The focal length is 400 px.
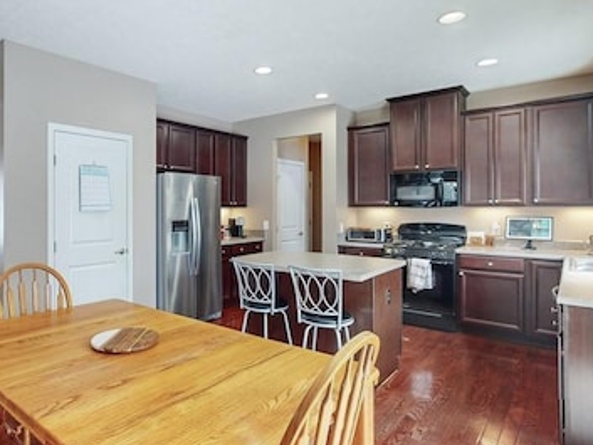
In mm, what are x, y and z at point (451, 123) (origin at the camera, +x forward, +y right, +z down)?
(4716, 1568, -1078)

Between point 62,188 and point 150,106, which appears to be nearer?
point 62,188

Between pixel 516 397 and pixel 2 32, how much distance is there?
4.39 meters

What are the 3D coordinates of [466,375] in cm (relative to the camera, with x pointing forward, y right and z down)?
(349, 123, 116)

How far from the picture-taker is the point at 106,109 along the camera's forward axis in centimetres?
332

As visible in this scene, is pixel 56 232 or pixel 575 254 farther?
pixel 575 254

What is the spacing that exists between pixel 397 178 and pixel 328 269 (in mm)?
2620

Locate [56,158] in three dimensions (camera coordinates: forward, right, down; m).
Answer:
(2.94, -1.96, -0.52)

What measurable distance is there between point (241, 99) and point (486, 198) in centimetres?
285

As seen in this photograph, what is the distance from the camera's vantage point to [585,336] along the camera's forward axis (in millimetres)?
2248

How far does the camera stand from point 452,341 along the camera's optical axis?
14.1 feet

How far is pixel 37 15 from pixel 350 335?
10.1 ft

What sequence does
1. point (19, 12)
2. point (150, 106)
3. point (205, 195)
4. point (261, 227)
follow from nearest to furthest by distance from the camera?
point (19, 12), point (150, 106), point (205, 195), point (261, 227)

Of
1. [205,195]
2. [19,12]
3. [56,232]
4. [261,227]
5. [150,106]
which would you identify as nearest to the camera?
[19,12]

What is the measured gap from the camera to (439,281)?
4.58 meters

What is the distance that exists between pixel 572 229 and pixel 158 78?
14.3 feet

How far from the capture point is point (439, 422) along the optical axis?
8.94 feet

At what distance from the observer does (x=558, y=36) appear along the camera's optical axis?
133 inches

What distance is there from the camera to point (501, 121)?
15.0ft

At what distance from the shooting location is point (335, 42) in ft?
10.4

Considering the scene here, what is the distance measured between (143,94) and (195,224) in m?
1.52

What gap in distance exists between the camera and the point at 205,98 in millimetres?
4519
